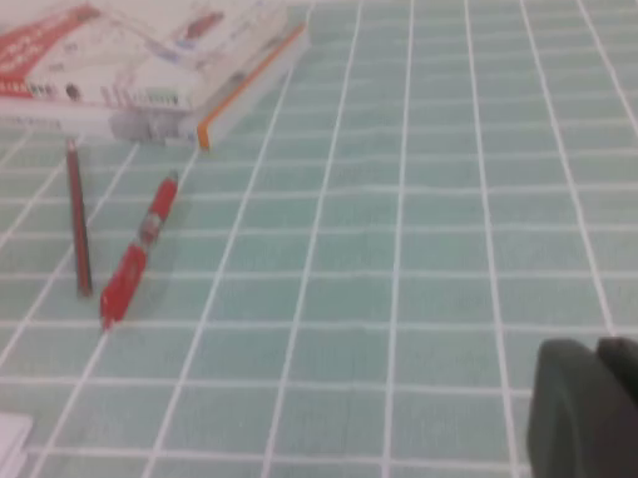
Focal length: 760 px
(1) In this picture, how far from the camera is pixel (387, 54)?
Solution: I'd say 628 millimeters.
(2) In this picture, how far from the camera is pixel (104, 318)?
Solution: I'd say 370 millimeters.
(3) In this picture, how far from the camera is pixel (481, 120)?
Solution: I'd say 509 millimeters.
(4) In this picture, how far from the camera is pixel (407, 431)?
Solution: I'd say 295 millimeters.
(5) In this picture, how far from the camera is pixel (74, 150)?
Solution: I'd say 536 millimeters.
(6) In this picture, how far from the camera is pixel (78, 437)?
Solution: I'd say 311 millimeters.
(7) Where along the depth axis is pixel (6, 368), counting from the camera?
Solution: I'd estimate 353 millimeters.
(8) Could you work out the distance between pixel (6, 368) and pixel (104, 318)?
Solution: Looks like 50 millimeters.
